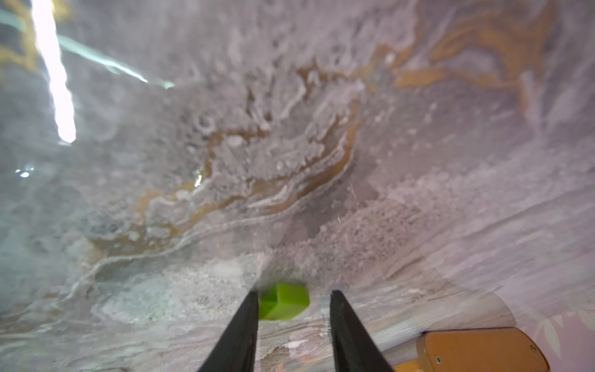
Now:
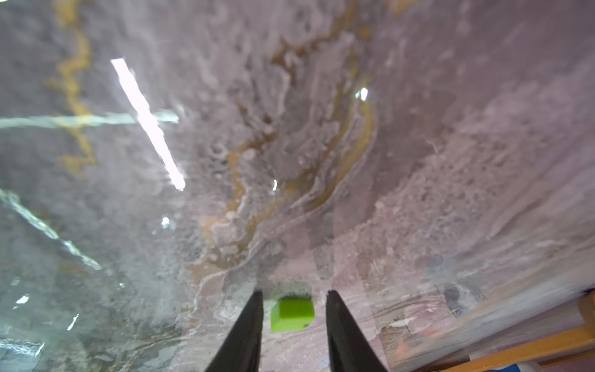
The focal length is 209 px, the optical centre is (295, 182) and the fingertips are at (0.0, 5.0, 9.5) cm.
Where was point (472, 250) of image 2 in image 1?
[370, 286]
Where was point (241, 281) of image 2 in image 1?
[153, 272]
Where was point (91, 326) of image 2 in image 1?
out of view
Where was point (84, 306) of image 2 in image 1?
out of view
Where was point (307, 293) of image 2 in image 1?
[221, 300]
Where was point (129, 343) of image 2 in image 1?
out of view
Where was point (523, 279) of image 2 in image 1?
[392, 317]
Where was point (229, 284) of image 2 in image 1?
[135, 272]
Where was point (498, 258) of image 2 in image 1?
[384, 296]
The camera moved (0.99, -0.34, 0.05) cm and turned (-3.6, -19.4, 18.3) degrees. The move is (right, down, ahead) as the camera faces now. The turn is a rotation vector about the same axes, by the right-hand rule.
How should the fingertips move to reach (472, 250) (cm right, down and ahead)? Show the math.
Same point in image 1: (370, 286)
Lens distortion: small, but non-square pixels can throw off triangulation
Estimated depth: about 8.7 cm
Right of the camera = (x - centre x) * depth / focal length = (472 - 295) * 8.7 / 209 = 7.4 cm
Down from the camera = (y - centre y) * depth / focal length = (250 - 182) * 8.7 / 209 = 2.8 cm
From the fingertips = (right, down, depth) - fingertips = (7.4, 2.8, 8.7) - (0.0, 5.0, 9.5) = (7.4, -2.2, -0.8) cm
Would closing now pinch that exact spot? no
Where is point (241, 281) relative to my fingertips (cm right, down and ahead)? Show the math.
Same point in image 1: (153, 272)
Lens distortion: small
Without the rotation = (153, 272) rotated by (3.6, 19.4, -18.3) degrees = (268, 270)
Disparity in x = 268 - 241 = 27 px
Pixels from centre = 268 - 295 = -27 px
Depth = (focal length * move right - pixels from centre * move ahead) / disparity = (209 * 0.99 - (-27) * 0.05) / 27 = (206.91 - (-1.35)) / 27 = 208.26 / 27 = 7.7 cm
Right of the camera: about -2.0 cm
Down from the camera: about 3.4 cm
From the fingertips = (right, down, depth) - fingertips = (-2.0, 3.4, 7.7) - (0.0, 5.0, 9.5) = (-2.0, -1.6, -1.8) cm
Would closing now pinch that exact spot? no
